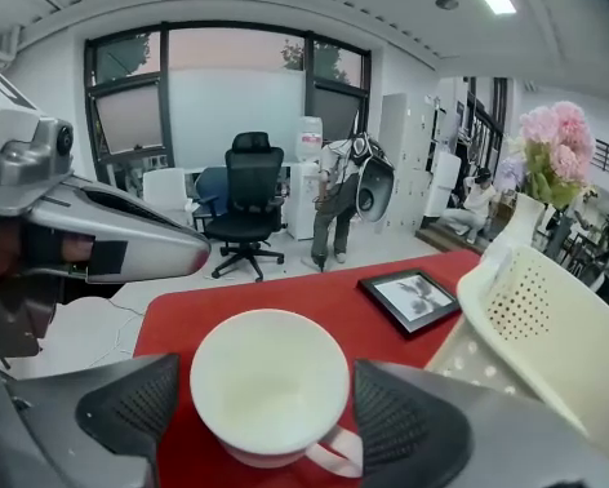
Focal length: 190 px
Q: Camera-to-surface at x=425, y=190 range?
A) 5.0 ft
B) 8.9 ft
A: B)
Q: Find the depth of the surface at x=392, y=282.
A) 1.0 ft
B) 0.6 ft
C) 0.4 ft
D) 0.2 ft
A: A)
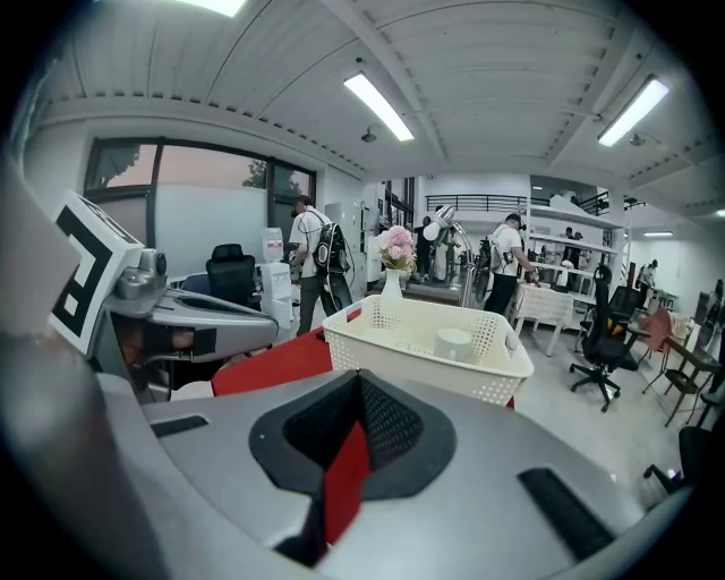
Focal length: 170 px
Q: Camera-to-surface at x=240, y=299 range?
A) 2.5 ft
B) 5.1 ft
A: B)
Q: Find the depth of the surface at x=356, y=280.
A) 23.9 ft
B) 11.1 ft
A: B)
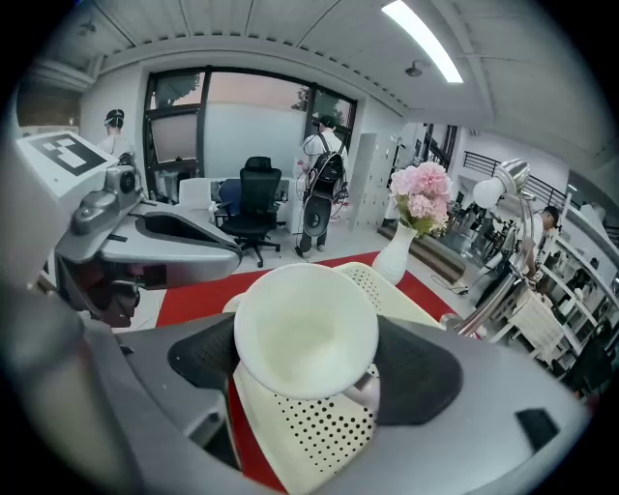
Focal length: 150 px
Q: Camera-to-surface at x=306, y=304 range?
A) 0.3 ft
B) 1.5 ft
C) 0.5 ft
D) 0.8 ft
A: A)
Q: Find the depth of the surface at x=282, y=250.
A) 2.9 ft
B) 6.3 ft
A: B)
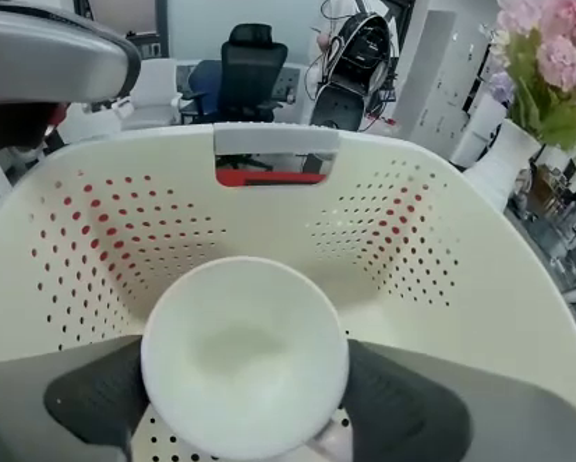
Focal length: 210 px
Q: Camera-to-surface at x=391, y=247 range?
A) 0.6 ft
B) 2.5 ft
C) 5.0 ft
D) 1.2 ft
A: A)
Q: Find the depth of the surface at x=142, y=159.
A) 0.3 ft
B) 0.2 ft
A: A)
